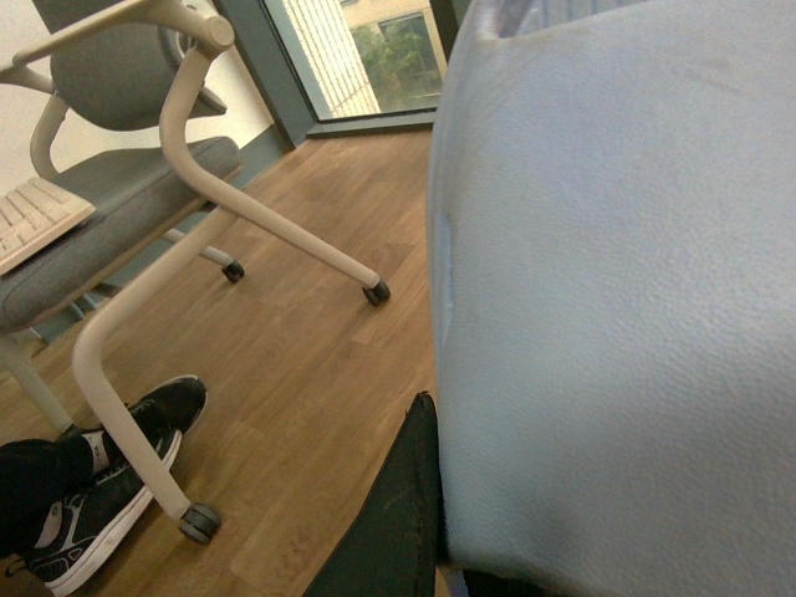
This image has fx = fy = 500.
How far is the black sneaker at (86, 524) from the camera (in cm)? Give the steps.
Actual size: about 10.2 cm
Edge pixels: (62, 504), (115, 549)
Size in the image = sqrt((115 - 62)^2 + (549 - 504)^2) = 70 px
Distance = focal length * actual size / size in the image = 500 * 10.2 / 70 = 72.9 cm
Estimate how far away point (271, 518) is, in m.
0.715
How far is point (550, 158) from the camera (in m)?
0.066
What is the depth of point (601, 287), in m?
0.060
